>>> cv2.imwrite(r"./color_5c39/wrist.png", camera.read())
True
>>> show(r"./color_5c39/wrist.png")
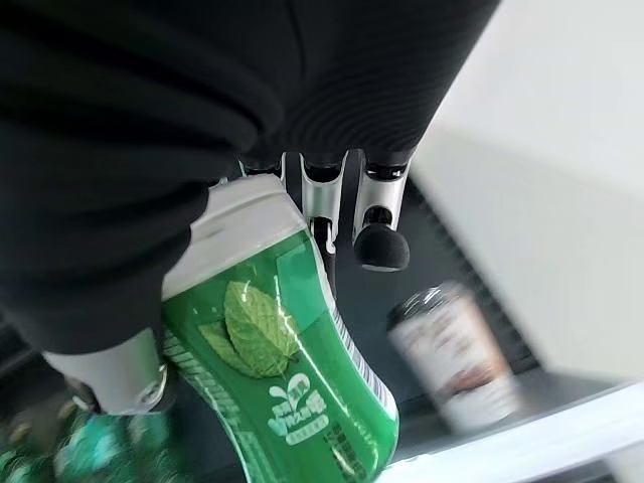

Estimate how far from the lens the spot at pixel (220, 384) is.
0.080 m

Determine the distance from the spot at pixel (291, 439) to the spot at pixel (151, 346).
0.043 m

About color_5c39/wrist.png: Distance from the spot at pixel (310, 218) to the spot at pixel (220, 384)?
0.092 m

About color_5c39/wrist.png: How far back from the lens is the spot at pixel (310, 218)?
0.153 m

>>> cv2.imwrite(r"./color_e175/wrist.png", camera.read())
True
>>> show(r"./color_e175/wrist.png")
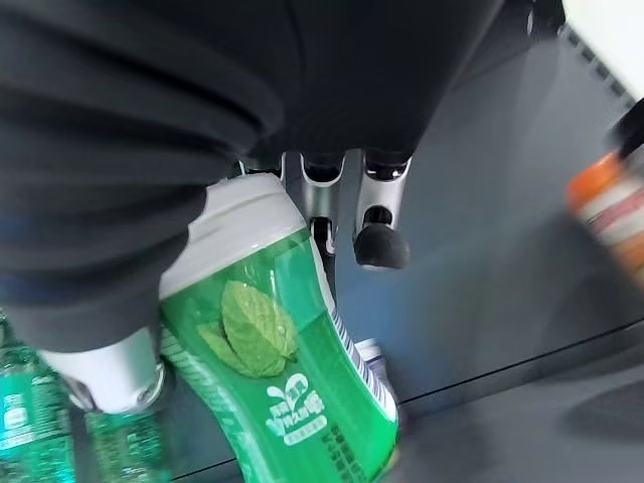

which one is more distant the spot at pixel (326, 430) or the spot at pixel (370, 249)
the spot at pixel (370, 249)

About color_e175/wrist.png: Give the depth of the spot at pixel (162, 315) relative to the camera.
0.078 m

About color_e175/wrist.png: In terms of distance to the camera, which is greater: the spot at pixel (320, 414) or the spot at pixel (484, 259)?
the spot at pixel (484, 259)

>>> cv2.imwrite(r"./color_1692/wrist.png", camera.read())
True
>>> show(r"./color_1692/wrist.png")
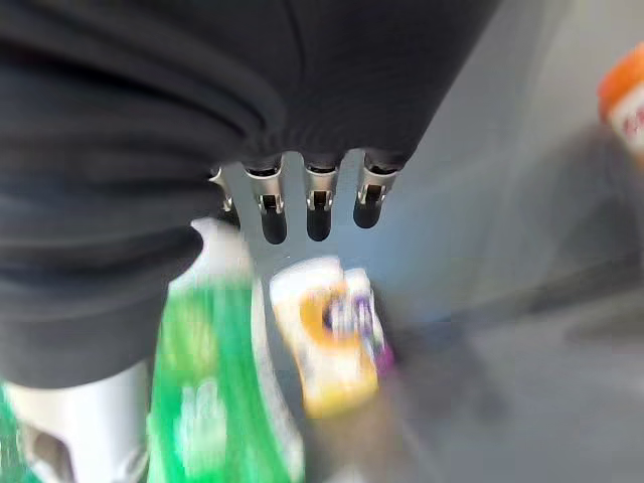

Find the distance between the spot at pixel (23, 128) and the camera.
0.041 m

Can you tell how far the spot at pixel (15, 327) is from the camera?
0.060 m

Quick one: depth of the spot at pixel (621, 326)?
0.167 m

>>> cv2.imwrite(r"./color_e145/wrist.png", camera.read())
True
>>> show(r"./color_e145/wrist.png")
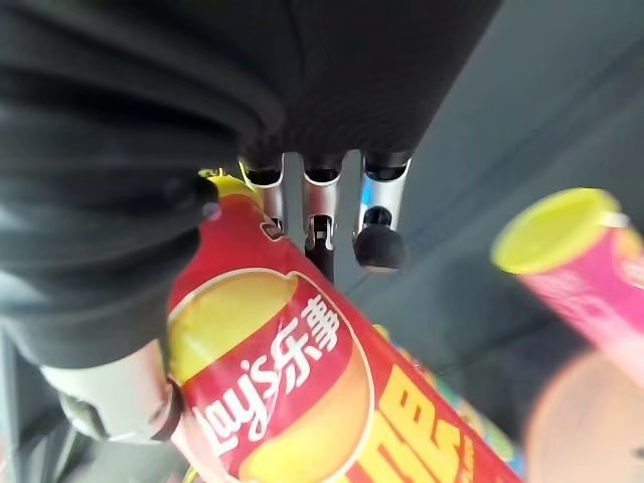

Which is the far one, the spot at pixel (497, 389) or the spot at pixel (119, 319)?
the spot at pixel (497, 389)

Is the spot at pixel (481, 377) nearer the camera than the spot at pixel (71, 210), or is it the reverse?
the spot at pixel (71, 210)

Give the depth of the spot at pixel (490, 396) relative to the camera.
0.434 m

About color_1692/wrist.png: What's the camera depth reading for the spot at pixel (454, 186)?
0.307 m

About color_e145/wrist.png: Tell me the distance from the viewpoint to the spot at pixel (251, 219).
0.109 m

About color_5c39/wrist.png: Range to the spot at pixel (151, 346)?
0.072 m

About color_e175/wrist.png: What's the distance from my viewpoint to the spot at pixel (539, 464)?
0.167 m

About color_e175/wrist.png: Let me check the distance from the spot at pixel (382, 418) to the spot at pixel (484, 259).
0.281 m

